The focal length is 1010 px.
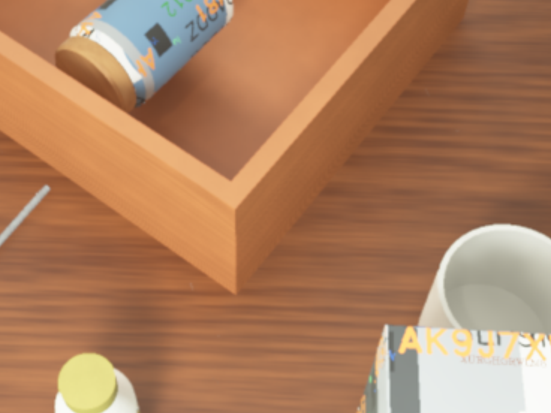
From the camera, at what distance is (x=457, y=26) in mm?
800

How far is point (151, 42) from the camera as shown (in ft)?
2.18

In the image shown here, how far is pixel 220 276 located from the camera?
673mm

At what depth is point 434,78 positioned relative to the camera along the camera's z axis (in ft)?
2.54

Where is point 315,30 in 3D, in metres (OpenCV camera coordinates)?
(0.031, -0.139, 0.790)

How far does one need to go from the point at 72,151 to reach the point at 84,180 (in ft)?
0.11

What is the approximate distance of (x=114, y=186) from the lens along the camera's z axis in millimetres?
674

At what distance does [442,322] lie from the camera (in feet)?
1.97

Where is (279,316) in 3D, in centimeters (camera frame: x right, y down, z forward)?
(0.2, 7.3, 67.5)

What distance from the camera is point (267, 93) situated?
75.9 cm

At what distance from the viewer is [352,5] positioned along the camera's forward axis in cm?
80.4

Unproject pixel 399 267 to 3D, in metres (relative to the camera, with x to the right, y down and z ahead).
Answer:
(0.084, 0.041, 0.696)

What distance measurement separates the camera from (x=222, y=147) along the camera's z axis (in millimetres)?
734
